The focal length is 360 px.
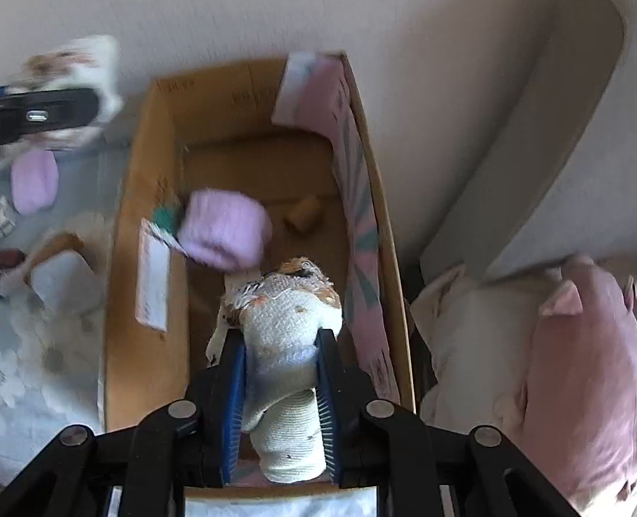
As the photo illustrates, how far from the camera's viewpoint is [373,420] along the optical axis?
0.248 ft

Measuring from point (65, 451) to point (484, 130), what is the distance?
1.671 feet

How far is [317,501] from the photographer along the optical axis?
228 millimetres

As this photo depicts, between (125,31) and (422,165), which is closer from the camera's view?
(125,31)

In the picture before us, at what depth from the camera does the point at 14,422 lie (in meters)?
0.22

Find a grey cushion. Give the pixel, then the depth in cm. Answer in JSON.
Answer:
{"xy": [569, 132], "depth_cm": 25.8}

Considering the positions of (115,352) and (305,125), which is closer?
(115,352)

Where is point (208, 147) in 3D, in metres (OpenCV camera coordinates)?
(-0.108, -0.111, 0.331)

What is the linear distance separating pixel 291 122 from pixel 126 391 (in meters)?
0.27

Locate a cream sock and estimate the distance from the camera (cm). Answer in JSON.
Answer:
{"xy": [286, 377], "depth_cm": 11.0}

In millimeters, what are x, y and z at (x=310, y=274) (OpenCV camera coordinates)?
(-3, 6, 136)

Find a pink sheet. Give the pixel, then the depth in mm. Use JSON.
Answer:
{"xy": [359, 225], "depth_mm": 244}

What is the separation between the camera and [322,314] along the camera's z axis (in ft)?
0.41

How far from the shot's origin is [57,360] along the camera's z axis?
24.7cm

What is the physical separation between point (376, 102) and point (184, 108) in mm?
204

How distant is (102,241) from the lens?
291mm

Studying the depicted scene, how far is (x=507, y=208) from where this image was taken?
41.3 cm

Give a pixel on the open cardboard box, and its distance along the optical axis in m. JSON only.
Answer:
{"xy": [137, 179], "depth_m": 0.227}

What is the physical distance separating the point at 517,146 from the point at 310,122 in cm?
24.9

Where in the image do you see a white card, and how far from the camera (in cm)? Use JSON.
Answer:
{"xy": [153, 284], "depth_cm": 23.0}

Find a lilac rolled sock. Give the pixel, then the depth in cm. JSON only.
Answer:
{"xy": [226, 231], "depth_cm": 25.8}

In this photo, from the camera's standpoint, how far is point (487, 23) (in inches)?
10.70
